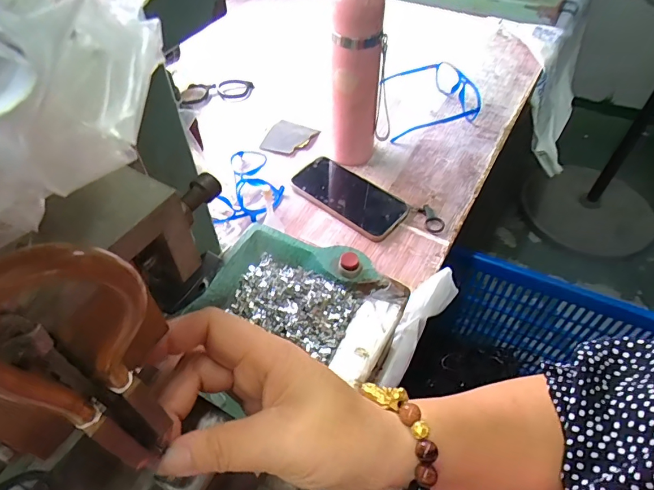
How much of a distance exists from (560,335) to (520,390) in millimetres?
856

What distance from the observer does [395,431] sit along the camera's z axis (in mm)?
228

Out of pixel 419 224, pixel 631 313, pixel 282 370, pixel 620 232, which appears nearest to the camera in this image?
pixel 282 370

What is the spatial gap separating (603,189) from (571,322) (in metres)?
0.76

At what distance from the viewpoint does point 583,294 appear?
2.943 feet

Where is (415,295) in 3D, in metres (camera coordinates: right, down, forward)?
(0.101, 0.058, 0.497)

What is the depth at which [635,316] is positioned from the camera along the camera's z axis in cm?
88.6

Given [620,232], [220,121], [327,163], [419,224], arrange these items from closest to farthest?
[419,224], [327,163], [220,121], [620,232]

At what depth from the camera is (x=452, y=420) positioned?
25.3 centimetres

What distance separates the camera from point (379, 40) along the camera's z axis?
1.693 ft

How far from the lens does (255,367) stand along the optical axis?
0.22 metres

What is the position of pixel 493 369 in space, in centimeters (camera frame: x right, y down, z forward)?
(39.1, 29.2, 101.8)

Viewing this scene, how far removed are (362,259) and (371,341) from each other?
0.09m

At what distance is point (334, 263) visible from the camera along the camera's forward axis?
17.47 inches

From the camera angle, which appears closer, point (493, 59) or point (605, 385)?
point (605, 385)

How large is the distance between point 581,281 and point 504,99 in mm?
921

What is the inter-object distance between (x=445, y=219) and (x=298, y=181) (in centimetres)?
20.8

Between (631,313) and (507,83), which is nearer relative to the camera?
(507,83)

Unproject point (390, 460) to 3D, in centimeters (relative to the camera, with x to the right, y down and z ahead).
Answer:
(3.2, 10.9, 22.0)

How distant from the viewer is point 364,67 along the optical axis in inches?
20.87

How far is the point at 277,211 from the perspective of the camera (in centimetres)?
59.5

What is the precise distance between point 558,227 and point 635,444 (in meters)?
1.44

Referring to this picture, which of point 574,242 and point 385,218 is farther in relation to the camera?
point 574,242
